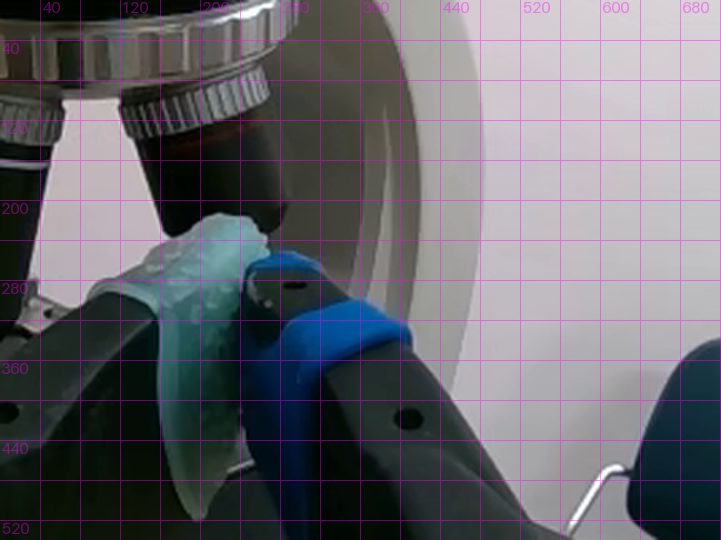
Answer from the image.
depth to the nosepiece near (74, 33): 0.14 m
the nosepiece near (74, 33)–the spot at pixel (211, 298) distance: 0.05 m
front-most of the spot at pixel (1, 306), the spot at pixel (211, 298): the spot at pixel (211, 298)
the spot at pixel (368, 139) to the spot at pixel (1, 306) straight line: 0.09 m
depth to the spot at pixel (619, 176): 1.14 m
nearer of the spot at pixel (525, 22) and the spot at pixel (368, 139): the spot at pixel (368, 139)
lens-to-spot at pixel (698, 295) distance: 1.16 m
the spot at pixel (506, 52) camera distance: 1.14 m
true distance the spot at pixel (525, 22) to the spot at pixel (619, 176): 0.19 m
